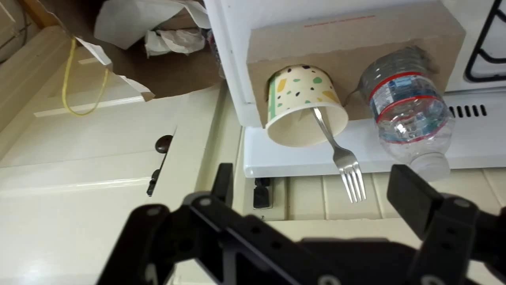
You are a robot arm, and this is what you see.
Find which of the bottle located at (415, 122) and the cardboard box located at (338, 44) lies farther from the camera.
The cardboard box.
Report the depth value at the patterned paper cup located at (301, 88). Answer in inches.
11.9in.
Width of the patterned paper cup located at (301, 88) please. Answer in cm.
7.9cm.
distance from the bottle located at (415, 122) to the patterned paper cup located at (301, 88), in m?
0.111m.
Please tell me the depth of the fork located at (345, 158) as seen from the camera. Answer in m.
0.342m.
